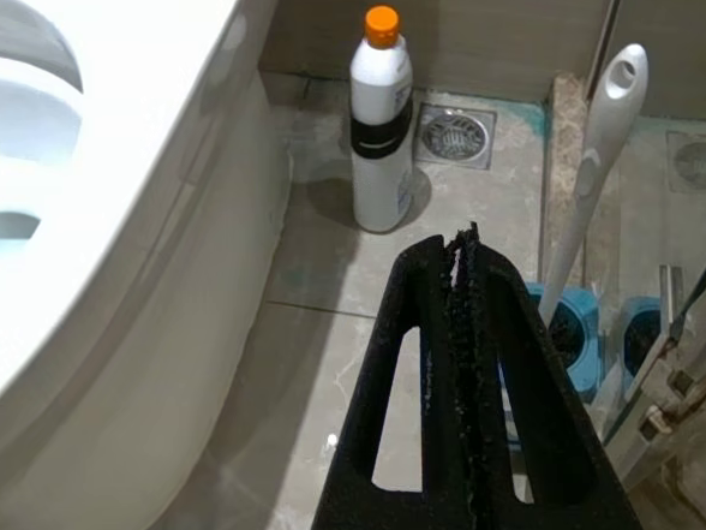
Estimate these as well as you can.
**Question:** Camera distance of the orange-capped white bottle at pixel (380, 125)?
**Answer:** About 78.0 centimeters.

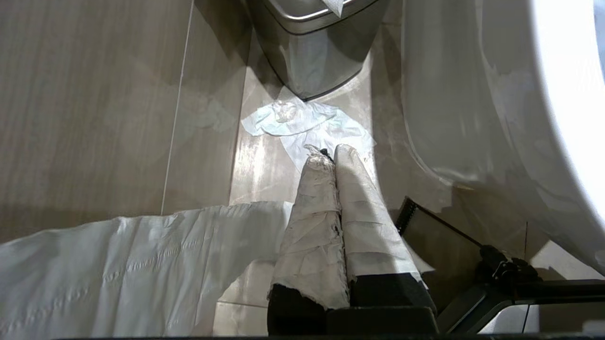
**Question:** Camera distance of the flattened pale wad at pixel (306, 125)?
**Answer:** About 63.9 centimeters.

